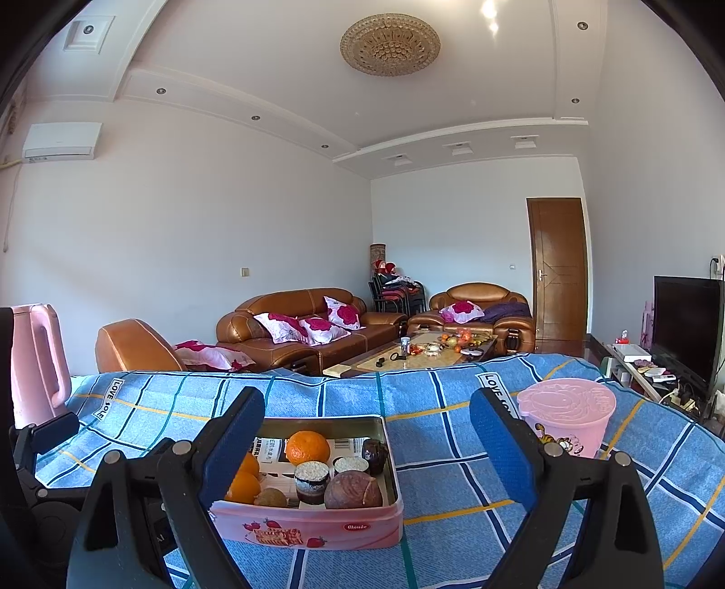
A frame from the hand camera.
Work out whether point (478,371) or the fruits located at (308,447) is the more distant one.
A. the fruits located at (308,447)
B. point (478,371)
B. point (478,371)
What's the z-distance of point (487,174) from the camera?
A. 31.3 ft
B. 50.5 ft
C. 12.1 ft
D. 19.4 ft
C. 12.1 ft
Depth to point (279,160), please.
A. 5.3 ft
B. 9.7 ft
B. 9.7 ft
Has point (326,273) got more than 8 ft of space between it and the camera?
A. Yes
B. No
A. Yes
